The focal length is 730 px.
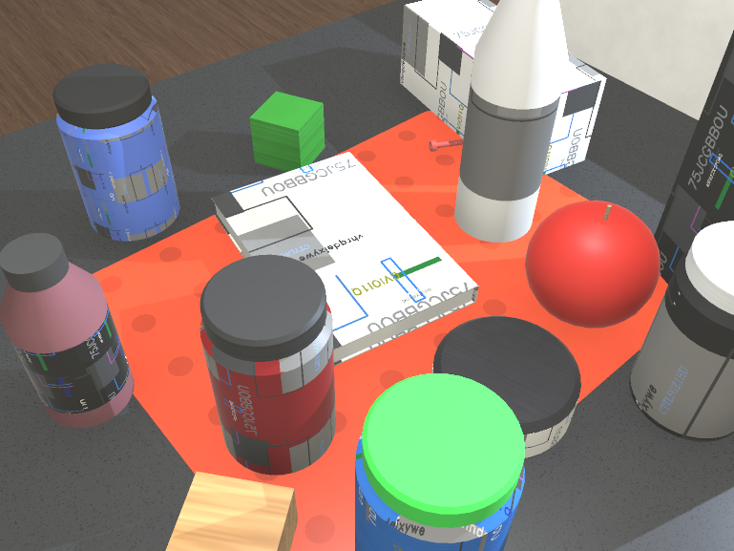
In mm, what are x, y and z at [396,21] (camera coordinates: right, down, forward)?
(32, -279, 800)

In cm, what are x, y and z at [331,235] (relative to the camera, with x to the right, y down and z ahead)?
(-2.5, -2.9, 52.5)

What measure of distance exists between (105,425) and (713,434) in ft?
1.152

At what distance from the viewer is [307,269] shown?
1.180ft

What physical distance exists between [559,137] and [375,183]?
0.153 metres

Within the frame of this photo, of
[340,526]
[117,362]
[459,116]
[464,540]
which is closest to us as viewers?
[464,540]

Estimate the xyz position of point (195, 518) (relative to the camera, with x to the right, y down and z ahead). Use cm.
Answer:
(-8.3, 11.7, 35.4)

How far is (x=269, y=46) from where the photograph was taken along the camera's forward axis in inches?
29.81

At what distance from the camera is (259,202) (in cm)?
55.0

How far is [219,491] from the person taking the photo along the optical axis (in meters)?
0.364

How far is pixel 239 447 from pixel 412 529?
13.6cm

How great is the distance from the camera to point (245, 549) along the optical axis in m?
0.343

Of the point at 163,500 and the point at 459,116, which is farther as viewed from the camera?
the point at 459,116

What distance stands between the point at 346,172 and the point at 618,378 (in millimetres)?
257

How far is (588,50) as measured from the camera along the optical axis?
93.7 centimetres

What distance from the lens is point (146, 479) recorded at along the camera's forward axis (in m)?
0.406

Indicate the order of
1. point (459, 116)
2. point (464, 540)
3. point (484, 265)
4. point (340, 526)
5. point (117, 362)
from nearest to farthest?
1. point (464, 540)
2. point (340, 526)
3. point (117, 362)
4. point (484, 265)
5. point (459, 116)

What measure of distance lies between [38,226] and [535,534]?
1.365 feet

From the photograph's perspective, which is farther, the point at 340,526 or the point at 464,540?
the point at 340,526

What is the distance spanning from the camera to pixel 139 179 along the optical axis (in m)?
0.503

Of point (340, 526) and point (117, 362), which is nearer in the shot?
point (340, 526)

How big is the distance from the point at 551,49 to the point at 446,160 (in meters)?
0.184

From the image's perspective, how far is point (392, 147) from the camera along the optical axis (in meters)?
0.631
